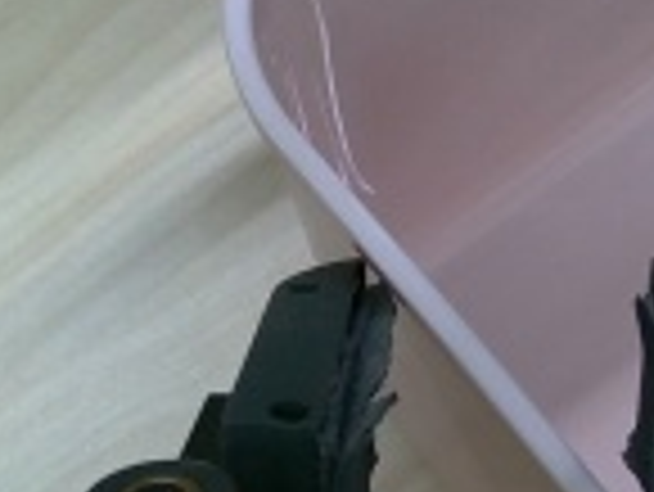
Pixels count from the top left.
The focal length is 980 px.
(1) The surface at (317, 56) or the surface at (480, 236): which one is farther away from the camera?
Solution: the surface at (480, 236)
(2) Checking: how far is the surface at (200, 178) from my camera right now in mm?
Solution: 235 mm
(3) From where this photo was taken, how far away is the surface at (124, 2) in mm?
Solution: 254 mm
